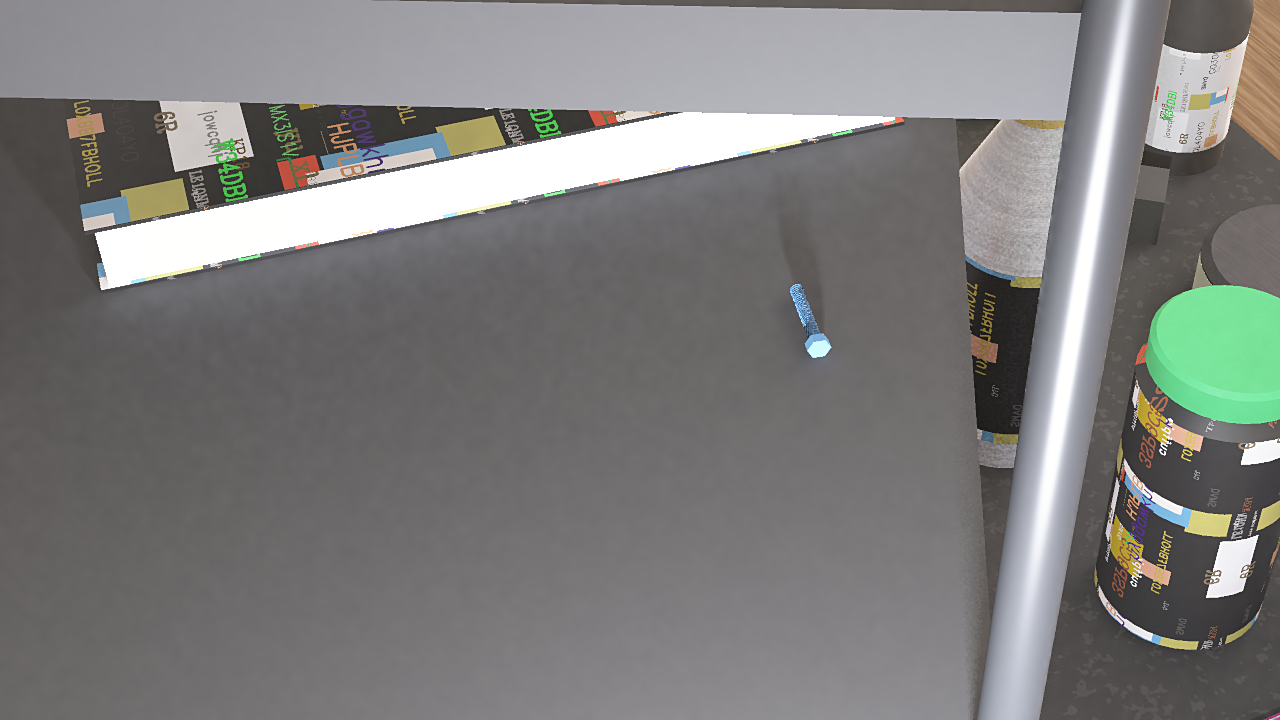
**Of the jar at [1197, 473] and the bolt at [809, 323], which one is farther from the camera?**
The more distant is the jar.

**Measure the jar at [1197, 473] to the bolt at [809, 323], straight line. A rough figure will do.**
Just about 331 mm.

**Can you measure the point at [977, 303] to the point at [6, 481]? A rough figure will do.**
They're about 483 mm apart.

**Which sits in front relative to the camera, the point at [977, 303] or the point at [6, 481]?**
The closer one is the point at [6, 481].

